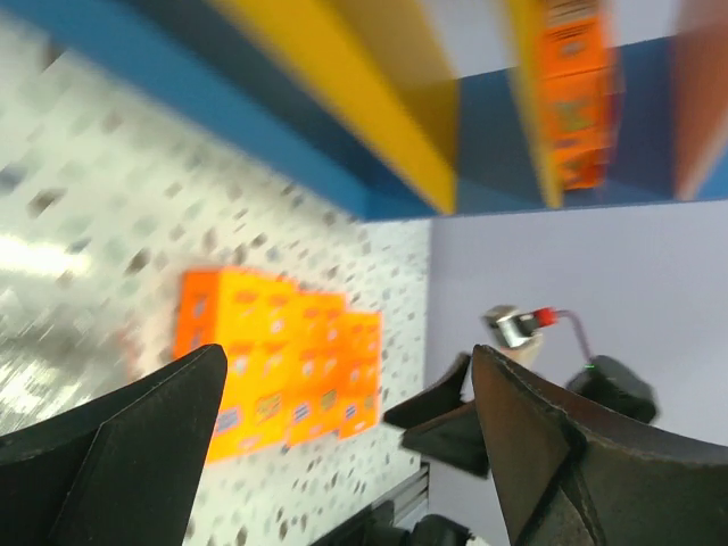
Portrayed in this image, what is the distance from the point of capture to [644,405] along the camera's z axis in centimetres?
40.2

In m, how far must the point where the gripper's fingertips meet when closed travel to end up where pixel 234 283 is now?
0.234

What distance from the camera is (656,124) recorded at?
49.2cm

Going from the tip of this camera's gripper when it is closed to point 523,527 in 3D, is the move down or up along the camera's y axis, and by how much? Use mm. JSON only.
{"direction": "down", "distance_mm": 33}

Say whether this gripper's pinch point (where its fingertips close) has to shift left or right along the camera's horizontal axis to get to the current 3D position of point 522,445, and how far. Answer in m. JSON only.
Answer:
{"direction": "right", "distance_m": 0.042}

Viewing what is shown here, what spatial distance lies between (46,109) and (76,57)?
0.146 feet

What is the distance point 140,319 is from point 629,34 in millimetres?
740

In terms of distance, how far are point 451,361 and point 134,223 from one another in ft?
2.337

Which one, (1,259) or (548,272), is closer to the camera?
(1,259)

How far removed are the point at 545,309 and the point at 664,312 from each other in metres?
0.467

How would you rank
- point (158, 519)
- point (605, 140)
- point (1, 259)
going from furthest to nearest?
point (605, 140) → point (1, 259) → point (158, 519)

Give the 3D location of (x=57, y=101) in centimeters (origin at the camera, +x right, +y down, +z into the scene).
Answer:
(-20.0, -11.1, 27.9)

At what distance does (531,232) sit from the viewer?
2.897 ft

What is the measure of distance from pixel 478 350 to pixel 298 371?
1.074 feet

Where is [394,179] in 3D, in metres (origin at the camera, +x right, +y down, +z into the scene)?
(0.032, -0.138, 0.631)

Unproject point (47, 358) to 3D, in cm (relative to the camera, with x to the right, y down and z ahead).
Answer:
(-20.1, 5.1, 27.2)

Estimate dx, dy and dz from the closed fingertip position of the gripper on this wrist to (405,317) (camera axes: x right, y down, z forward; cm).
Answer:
(7.1, 5.2, 67.4)

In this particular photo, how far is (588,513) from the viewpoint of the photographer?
71mm

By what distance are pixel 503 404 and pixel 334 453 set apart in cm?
52.0

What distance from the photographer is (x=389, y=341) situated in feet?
2.472

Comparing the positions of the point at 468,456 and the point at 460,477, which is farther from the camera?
the point at 460,477

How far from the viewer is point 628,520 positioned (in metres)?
0.060

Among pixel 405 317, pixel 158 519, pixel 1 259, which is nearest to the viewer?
pixel 158 519

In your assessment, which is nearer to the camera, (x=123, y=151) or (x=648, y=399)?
(x=123, y=151)

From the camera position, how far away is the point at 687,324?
2.454 feet

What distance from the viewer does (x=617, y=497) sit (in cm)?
6.3

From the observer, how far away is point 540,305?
857mm
